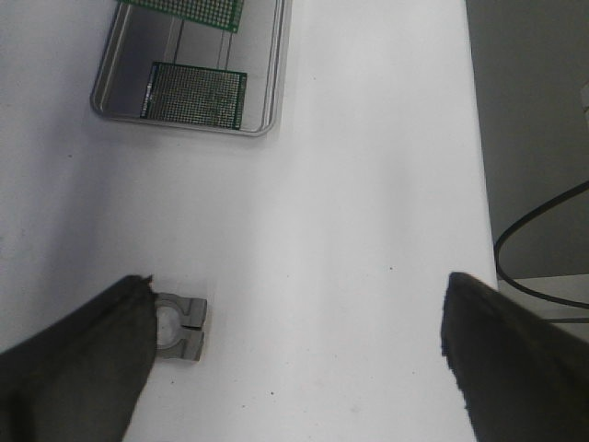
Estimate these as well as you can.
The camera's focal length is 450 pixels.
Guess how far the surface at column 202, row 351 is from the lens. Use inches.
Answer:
11.8in.
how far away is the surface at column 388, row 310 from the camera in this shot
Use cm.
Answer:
32.3cm.
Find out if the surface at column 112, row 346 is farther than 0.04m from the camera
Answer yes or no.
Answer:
Yes.
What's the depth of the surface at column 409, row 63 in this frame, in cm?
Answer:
40.9cm.
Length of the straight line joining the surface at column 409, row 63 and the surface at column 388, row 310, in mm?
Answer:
223mm.
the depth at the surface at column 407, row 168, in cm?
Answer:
36.8cm.
